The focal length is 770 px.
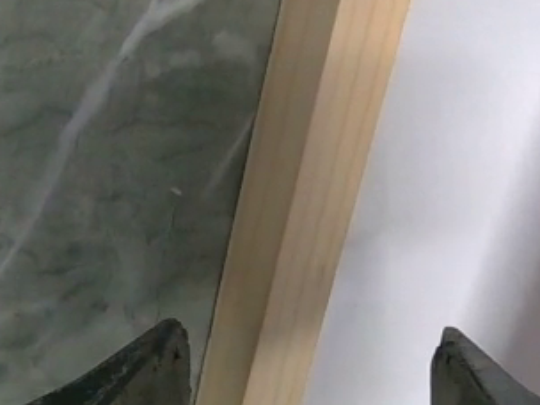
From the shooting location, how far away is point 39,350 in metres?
0.16

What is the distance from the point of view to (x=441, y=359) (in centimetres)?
12.9

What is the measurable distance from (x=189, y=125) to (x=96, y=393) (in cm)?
6.3

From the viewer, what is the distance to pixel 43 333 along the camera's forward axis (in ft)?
0.51

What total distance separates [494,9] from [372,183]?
48mm

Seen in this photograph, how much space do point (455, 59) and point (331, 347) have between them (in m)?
0.08

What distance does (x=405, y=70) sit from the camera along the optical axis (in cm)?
16.7

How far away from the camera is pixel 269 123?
0.504ft

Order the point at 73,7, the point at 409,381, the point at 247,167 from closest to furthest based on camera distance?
the point at 73,7, the point at 247,167, the point at 409,381

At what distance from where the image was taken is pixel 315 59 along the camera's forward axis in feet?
0.46

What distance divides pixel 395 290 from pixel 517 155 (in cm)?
4.6

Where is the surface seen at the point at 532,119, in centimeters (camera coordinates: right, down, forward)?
(6.6, -2.1, 18.9)

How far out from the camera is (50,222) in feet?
0.48

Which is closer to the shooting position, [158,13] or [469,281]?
[158,13]

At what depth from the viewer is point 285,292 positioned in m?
0.15

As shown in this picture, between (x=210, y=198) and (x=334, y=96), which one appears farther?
(x=210, y=198)

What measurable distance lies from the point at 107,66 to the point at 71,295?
47 mm

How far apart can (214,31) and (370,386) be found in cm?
10.8

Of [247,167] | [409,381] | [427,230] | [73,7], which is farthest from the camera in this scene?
[409,381]

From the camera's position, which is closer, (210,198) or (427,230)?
(210,198)

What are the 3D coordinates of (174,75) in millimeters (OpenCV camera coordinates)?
(-17, -23, 147)

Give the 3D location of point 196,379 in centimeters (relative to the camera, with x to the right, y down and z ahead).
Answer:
(-1.7, 4.1, 17.8)

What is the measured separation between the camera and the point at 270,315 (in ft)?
0.51
